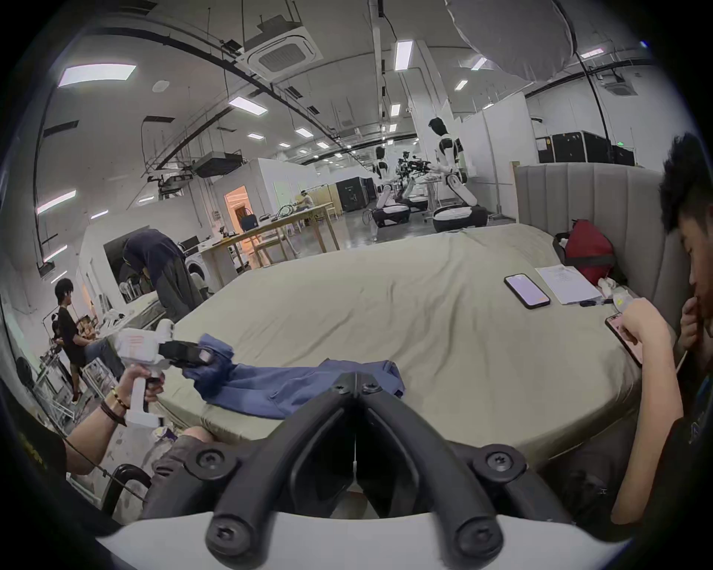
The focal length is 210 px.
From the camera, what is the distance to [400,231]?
3435 mm

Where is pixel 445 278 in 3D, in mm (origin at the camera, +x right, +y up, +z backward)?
(290, 21, -650)

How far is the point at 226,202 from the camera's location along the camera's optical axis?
6.739m

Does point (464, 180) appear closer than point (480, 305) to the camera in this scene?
No

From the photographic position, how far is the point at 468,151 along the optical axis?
3.041 meters

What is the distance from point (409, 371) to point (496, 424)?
7.38 inches

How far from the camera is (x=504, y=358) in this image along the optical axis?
12.56 inches

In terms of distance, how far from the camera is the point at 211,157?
4.628m

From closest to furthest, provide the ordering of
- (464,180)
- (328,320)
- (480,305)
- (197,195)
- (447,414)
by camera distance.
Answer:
(447,414) → (480,305) → (328,320) → (464,180) → (197,195)

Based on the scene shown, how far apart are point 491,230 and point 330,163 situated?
8257mm

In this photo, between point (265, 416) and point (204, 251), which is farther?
point (204, 251)

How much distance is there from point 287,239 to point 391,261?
296.7cm

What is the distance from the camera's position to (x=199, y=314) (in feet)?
3.156

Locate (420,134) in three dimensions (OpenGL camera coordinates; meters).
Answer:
(1.773, 4.227, -4.729)

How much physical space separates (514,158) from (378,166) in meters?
2.325

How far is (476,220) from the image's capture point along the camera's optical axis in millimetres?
2230

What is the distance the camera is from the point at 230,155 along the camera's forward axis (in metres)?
5.419

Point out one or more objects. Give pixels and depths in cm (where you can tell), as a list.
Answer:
- person (656,386)
- shirt (279,388): 37.5 cm
- red bag (588,250)
- phone (527,291): 44.8 cm
